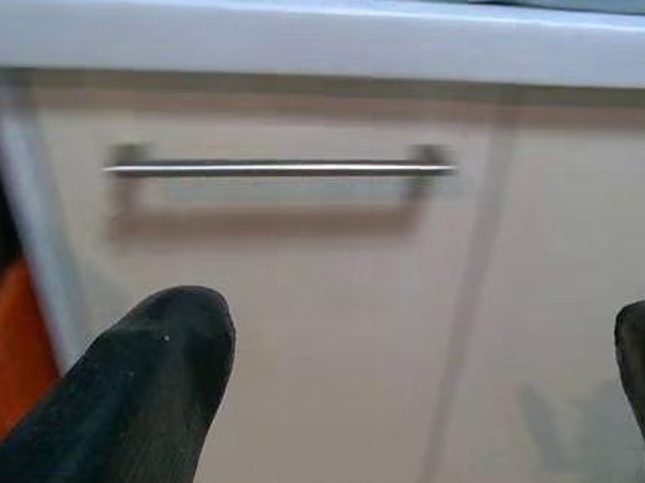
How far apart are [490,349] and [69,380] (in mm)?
487

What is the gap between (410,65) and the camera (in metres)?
0.357

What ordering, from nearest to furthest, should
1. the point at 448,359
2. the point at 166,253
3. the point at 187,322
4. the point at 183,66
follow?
the point at 187,322 → the point at 183,66 → the point at 166,253 → the point at 448,359

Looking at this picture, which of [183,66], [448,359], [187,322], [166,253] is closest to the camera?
[187,322]

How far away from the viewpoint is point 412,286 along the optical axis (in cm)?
46.6

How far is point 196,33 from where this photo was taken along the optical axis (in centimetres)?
33.5

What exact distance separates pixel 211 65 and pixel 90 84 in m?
0.067

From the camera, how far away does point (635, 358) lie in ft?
0.305

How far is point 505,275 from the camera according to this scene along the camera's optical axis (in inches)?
18.65

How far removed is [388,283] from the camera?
461mm

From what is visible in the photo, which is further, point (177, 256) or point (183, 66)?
point (177, 256)

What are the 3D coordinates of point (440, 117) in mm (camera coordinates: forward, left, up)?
(388, -76, 79)

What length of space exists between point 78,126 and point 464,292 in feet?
0.971

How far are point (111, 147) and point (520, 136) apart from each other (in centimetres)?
25.9

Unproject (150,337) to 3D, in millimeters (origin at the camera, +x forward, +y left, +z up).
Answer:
(78, 21, -12)

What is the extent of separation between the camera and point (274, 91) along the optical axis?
36.2cm

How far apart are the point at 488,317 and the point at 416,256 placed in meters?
0.097

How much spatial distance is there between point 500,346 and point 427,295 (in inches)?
3.87

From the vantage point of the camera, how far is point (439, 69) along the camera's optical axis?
0.360 metres

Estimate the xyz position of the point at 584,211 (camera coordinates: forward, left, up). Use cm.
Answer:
(44.8, -19.9, 2.2)

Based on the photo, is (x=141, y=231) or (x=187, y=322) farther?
(x=141, y=231)

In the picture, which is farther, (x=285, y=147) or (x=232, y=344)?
(x=285, y=147)

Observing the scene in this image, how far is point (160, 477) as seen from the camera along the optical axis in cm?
7.4
